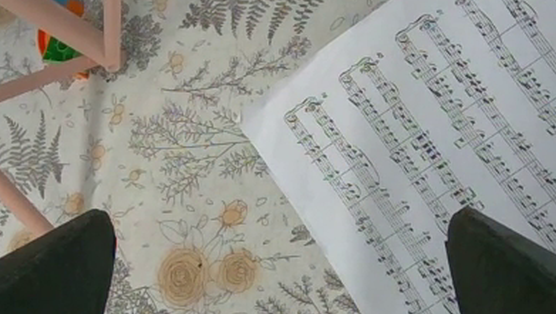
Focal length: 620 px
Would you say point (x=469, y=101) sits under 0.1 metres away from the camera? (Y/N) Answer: N
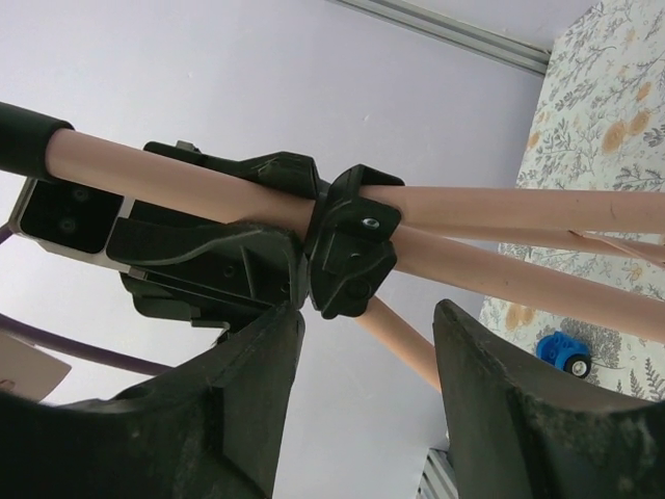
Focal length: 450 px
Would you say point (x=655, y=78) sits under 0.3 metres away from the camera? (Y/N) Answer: N
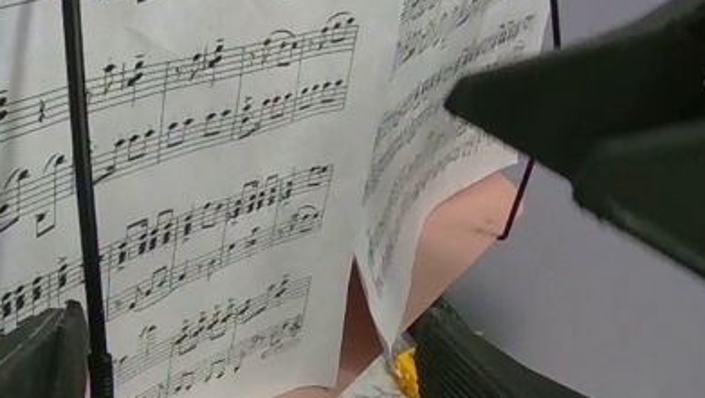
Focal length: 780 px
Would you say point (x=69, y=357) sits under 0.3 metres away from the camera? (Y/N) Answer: Y
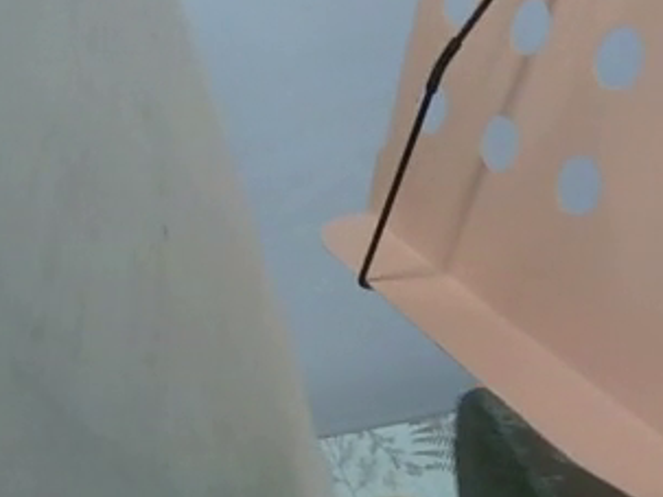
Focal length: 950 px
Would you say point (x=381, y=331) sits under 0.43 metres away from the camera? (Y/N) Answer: N
